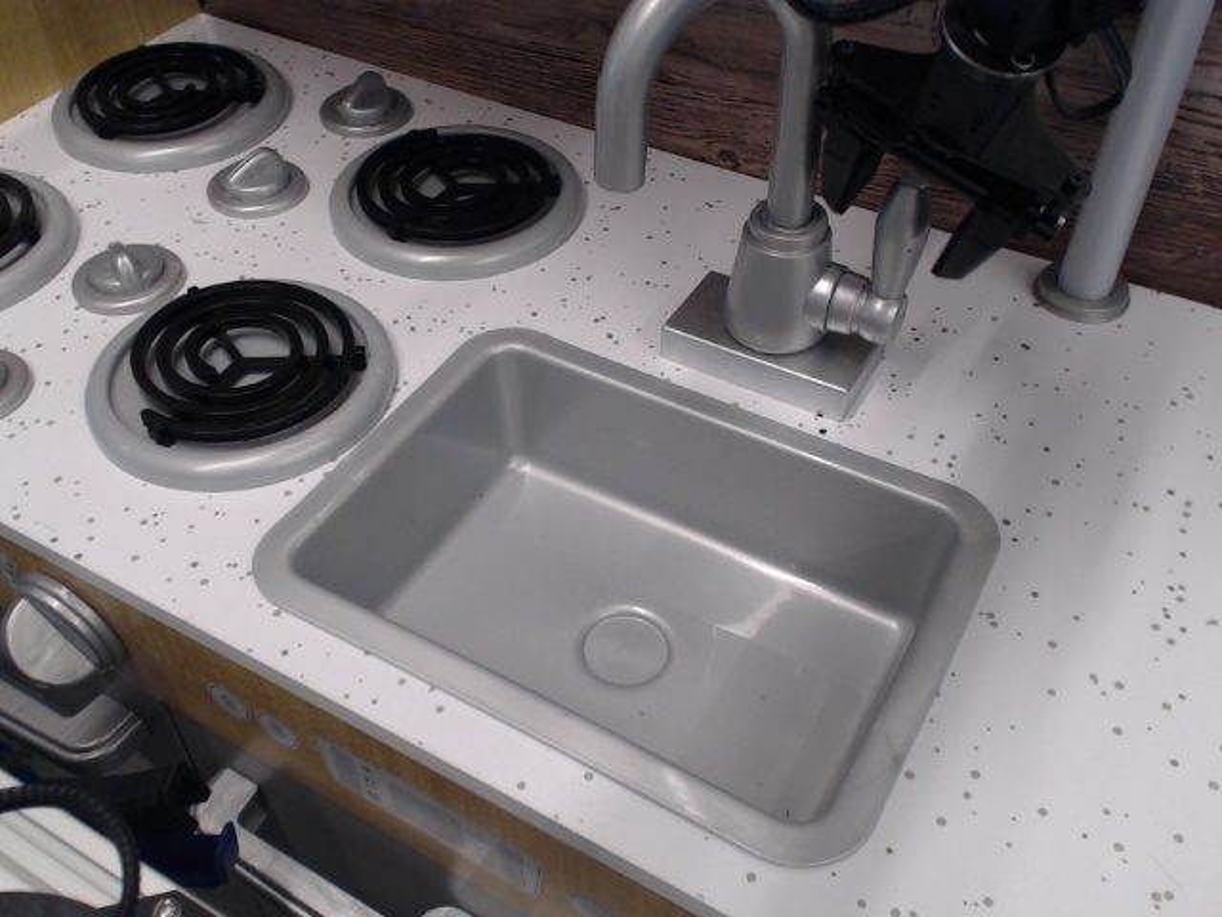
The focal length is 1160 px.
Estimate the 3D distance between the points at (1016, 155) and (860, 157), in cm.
5.8
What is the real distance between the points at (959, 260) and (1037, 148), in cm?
5.3
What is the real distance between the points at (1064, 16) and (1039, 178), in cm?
6.5
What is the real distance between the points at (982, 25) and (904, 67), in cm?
5.6
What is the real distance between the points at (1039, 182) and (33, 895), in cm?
36.3
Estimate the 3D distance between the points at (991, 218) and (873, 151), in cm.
6.3
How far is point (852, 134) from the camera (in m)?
0.424
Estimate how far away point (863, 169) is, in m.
0.460
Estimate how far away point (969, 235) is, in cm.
42.9
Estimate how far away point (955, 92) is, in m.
0.385
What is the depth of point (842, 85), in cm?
42.7
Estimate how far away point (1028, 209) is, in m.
0.416
